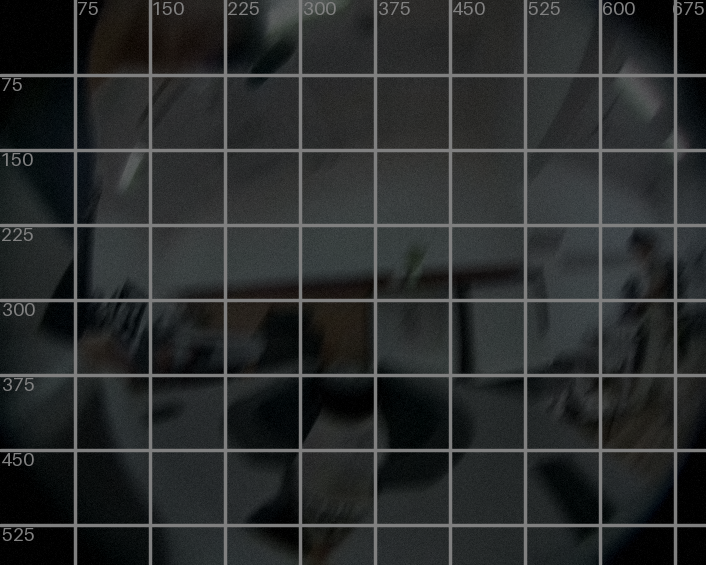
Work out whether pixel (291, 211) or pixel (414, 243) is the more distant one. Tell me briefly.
The farther one is pixel (291, 211).
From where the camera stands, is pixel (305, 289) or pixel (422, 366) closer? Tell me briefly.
I'd say pixel (422, 366).
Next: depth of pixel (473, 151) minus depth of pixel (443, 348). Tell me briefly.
Depth difference is 0.50 metres.
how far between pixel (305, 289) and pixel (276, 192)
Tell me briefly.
Around 1.25 metres, point to point.
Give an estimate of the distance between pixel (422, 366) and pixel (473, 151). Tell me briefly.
Around 2.15 metres.
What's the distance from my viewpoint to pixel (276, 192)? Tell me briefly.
Somewhere near 1.76 metres.
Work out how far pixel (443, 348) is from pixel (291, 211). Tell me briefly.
Around 1.80 metres.
